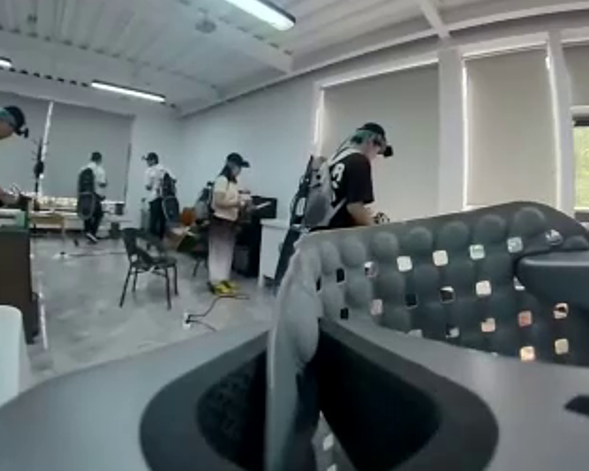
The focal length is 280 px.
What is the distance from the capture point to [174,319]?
2.341 m

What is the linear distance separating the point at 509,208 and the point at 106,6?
375.3 cm

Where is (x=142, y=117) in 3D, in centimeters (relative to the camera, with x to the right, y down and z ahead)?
(-300.8, -218.7, 489.2)

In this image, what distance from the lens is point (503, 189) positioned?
7.036ft

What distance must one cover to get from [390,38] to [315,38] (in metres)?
0.877

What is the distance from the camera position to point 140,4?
6.176 ft

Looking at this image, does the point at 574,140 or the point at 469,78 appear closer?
the point at 574,140

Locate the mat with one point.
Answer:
(461, 276)

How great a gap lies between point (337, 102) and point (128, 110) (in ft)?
13.411

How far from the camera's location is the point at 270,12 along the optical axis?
182.9cm

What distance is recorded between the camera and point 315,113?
3368mm

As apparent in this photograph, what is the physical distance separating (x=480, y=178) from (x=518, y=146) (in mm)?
444

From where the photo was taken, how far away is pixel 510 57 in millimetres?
1860

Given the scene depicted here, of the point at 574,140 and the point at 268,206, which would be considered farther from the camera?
the point at 268,206

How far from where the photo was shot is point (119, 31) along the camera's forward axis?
2618 millimetres

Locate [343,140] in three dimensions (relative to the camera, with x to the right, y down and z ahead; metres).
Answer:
(0.580, -1.120, 3.213)

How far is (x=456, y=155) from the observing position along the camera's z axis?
2.273 meters

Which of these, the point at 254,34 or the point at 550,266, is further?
the point at 254,34
